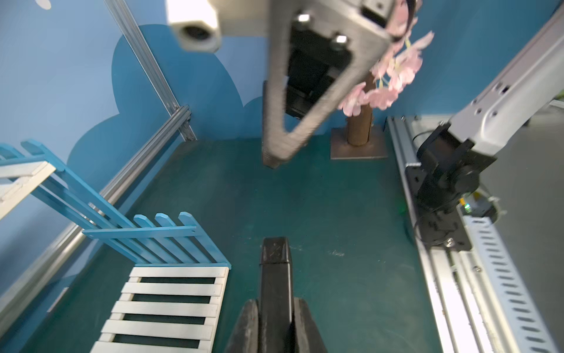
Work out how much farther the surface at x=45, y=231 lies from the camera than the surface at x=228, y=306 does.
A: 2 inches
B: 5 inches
A

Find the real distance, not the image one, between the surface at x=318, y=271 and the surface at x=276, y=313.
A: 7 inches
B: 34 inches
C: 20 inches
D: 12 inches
D

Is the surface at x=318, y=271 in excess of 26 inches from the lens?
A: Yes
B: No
B

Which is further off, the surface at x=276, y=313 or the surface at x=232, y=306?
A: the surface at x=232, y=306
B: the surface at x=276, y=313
A

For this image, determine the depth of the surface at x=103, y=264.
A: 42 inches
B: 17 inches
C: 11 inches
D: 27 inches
B

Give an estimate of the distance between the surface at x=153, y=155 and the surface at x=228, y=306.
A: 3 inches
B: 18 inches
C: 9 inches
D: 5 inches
B

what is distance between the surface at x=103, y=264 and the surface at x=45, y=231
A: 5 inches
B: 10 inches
A

